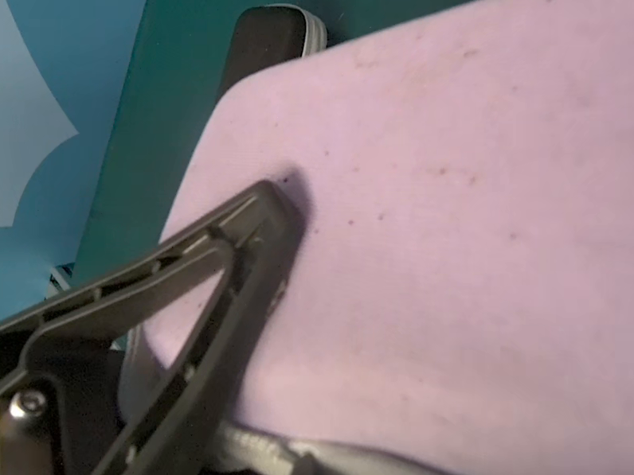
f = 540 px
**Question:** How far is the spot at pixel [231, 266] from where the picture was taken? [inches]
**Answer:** Roughly 4.9 inches from the viewpoint.

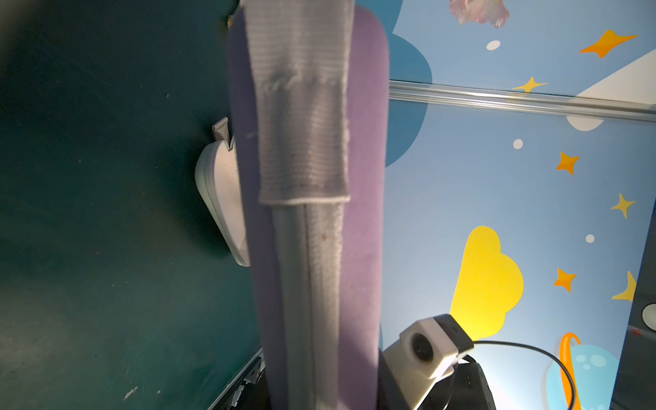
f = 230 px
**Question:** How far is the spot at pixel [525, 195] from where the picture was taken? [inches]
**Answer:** Roughly 24.7 inches from the viewpoint.

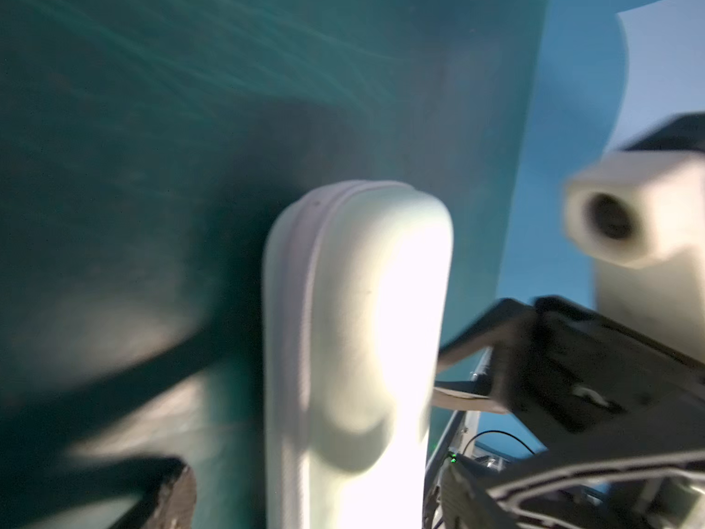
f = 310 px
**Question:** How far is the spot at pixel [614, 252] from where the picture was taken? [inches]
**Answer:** Roughly 4.7 inches from the viewpoint.

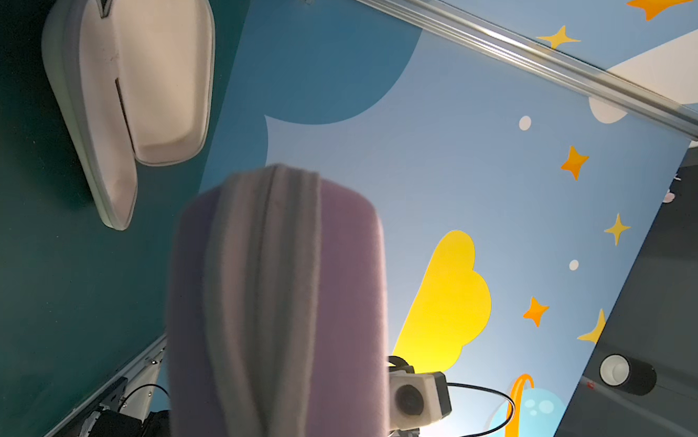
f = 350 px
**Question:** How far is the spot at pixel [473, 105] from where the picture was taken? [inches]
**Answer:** Roughly 29.9 inches from the viewpoint.

